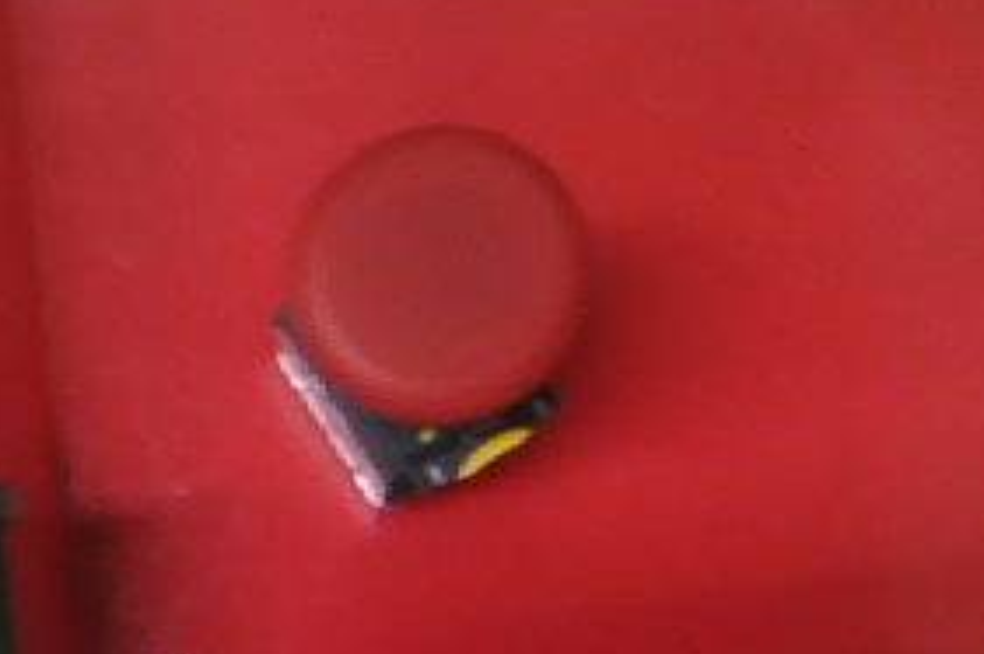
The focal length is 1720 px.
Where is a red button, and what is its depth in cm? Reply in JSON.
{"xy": [435, 309], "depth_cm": 21.7}
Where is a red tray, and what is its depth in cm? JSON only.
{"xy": [940, 505], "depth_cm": 29.0}
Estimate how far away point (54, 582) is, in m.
0.283
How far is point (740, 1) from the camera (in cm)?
29.9
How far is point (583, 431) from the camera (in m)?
0.291
